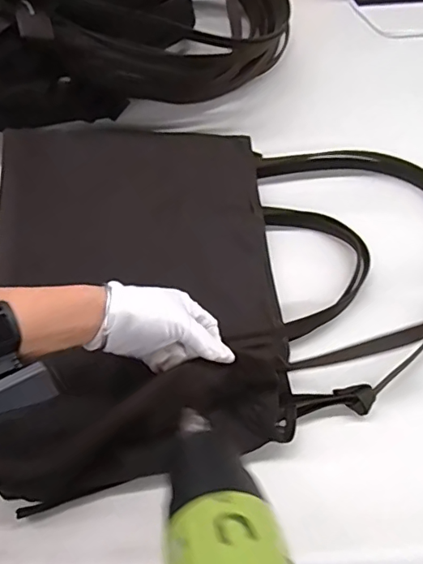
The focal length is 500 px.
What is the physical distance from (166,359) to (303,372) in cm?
14.5

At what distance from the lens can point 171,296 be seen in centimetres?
45.1

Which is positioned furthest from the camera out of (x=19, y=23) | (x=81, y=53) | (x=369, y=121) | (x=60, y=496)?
(x=369, y=121)

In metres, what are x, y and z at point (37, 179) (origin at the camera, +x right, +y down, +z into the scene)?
(-0.196, -0.114, 0.566)

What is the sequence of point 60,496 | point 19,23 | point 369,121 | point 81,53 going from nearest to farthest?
point 60,496, point 19,23, point 81,53, point 369,121

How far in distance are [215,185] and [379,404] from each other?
302mm

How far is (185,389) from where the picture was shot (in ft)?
1.450

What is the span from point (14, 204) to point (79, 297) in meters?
0.202

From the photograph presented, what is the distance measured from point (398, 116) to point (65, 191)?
45.8cm

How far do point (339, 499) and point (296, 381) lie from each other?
116mm

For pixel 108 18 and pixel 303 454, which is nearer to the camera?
pixel 303 454

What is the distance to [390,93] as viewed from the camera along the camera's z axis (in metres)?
0.714

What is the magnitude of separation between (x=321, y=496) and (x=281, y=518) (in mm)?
43

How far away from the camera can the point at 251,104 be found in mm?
698

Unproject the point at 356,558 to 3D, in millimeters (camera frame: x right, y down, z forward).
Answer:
(125, 239, 427)

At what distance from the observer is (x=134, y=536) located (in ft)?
1.429

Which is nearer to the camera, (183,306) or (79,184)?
(183,306)

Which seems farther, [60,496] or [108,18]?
[108,18]

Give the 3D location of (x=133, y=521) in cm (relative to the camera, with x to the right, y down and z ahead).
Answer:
(-7.0, 21.4, 44.1)

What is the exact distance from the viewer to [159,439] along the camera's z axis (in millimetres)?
446

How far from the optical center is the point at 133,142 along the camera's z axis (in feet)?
2.010

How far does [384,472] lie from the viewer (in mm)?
465

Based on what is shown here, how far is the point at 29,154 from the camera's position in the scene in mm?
573
